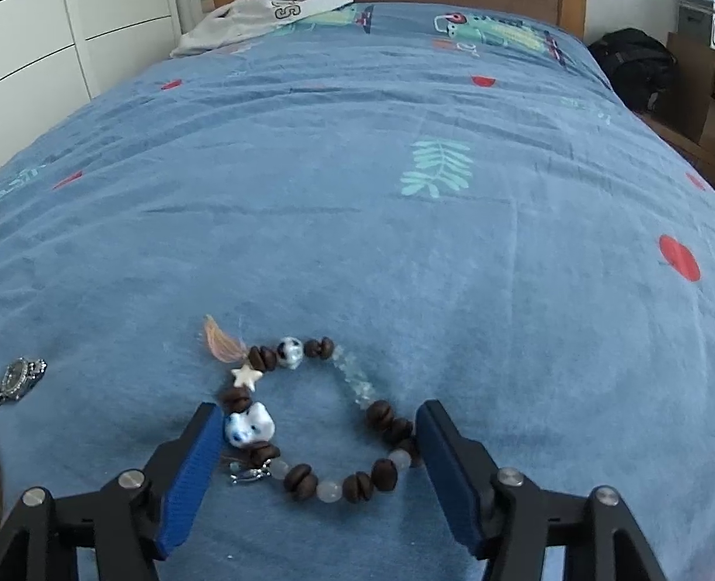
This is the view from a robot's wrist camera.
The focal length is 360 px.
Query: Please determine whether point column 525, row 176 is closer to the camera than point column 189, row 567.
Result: no
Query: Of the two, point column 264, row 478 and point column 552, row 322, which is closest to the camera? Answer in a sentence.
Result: Point column 264, row 478 and point column 552, row 322 differ in depth, and the closer of them is point column 264, row 478.
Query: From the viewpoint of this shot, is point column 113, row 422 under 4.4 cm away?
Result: no
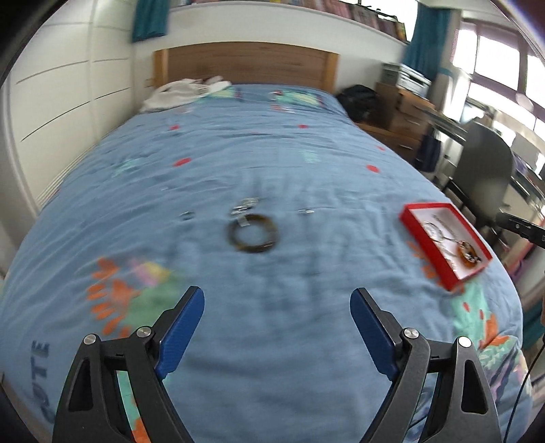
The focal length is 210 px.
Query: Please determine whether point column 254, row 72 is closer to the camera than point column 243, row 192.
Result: no
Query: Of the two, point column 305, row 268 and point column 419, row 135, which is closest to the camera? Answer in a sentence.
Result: Point column 305, row 268 and point column 419, row 135 differ in depth, and the closer of them is point column 305, row 268.
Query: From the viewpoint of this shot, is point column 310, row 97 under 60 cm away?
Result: no
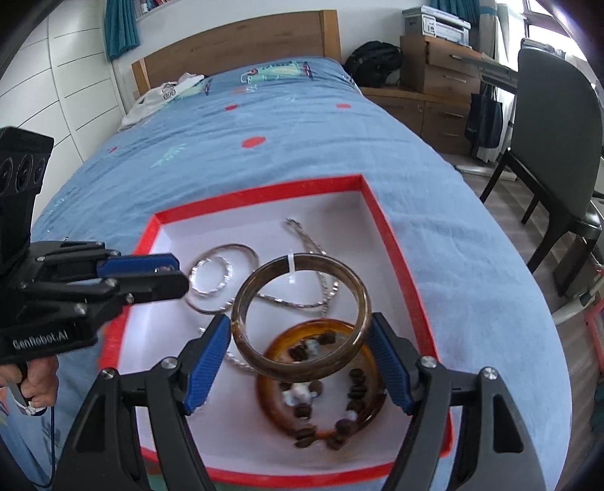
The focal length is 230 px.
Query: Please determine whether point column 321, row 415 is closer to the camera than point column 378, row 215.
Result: yes
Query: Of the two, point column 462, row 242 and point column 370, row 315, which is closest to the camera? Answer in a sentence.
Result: Point column 462, row 242 and point column 370, row 315 differ in depth, and the closer of them is point column 370, row 315.
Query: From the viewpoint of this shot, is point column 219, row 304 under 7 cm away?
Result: no
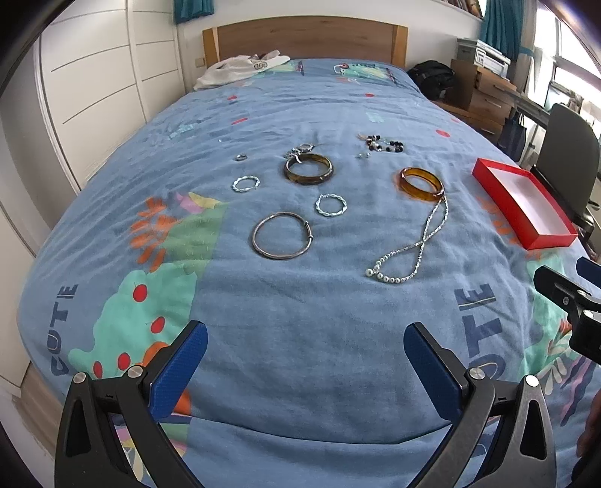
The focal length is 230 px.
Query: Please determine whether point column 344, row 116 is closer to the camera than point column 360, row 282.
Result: no
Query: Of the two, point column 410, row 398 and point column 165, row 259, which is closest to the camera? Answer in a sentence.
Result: Point column 410, row 398 and point column 165, row 259 differ in depth, and the closer of them is point column 410, row 398.
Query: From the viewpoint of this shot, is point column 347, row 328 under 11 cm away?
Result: no
